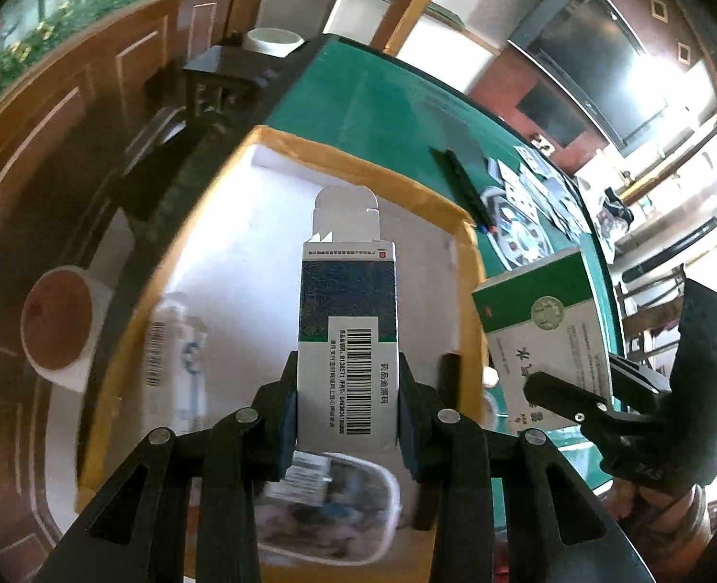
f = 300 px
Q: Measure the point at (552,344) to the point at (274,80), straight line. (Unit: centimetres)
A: 43.4 cm.
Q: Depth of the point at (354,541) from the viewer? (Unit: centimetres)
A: 11.9 cm.
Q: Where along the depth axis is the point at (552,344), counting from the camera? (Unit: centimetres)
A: 13.3 cm.
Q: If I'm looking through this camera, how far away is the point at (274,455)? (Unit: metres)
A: 0.066 m.
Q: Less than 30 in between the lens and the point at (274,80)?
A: Yes.
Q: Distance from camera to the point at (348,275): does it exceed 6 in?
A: No.
